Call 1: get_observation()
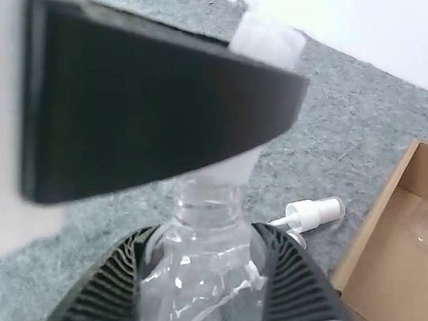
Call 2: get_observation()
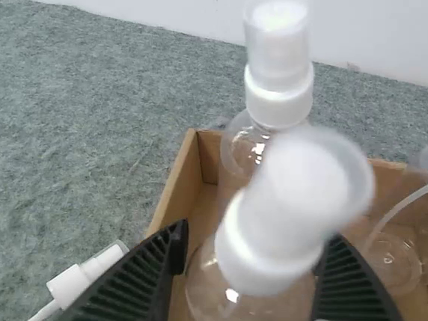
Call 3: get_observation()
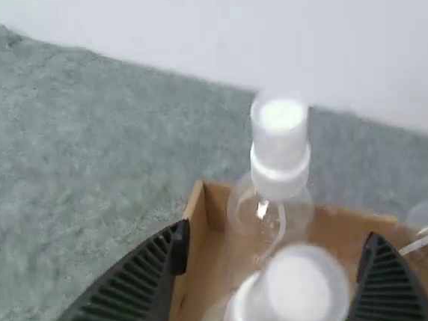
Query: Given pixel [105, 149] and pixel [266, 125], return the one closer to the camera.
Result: pixel [266, 125]
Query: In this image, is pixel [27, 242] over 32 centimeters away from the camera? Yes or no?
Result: no
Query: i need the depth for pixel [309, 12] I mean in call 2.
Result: about 29.6 centimeters
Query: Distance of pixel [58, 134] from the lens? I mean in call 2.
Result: about 25.8 centimeters
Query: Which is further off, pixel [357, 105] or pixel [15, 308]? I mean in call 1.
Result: pixel [357, 105]
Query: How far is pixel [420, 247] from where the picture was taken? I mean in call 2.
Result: about 19.2 centimeters
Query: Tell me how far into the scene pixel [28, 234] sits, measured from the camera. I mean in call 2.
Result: about 20.9 centimeters
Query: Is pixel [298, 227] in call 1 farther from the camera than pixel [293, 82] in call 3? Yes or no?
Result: no
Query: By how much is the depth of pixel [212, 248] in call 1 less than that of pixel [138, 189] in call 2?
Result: 13.4 centimeters
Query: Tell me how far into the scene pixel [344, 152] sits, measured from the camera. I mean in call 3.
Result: about 30.8 centimeters
